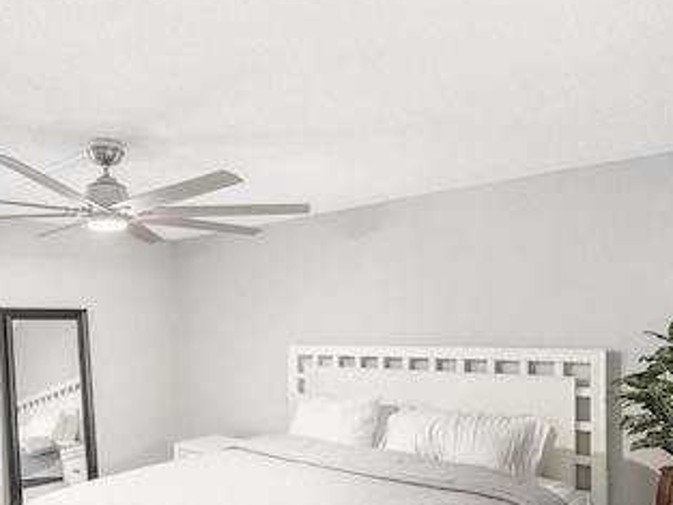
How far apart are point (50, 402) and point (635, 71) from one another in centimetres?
399

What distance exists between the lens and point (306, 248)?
435 cm

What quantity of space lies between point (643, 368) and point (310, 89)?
211 cm

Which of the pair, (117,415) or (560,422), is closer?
(560,422)

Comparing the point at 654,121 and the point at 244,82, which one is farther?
the point at 654,121

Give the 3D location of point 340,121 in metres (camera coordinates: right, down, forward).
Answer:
(0.00, -0.51, 2.46)

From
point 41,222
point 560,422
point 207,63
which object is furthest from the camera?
point 41,222

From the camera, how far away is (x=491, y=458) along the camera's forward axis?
116 inches

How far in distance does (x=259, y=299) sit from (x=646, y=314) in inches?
104

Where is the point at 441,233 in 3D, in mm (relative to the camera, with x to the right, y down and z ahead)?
(621, -94, 3711)

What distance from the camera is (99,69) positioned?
189cm

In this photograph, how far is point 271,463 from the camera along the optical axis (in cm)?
307

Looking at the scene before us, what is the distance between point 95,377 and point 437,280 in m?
2.74

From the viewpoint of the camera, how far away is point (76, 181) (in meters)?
3.11

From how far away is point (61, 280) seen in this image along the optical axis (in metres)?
4.31

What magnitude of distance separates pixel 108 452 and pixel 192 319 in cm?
130

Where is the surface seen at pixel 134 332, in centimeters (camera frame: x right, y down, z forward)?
(-171, 68, 478)

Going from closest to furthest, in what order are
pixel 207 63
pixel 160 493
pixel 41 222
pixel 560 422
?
pixel 207 63
pixel 160 493
pixel 560 422
pixel 41 222

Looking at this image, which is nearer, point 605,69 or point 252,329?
point 605,69

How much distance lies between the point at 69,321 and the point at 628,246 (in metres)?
3.71

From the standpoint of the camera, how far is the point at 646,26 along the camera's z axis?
181 centimetres

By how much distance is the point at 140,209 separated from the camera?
256cm

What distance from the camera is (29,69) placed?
1.87 meters
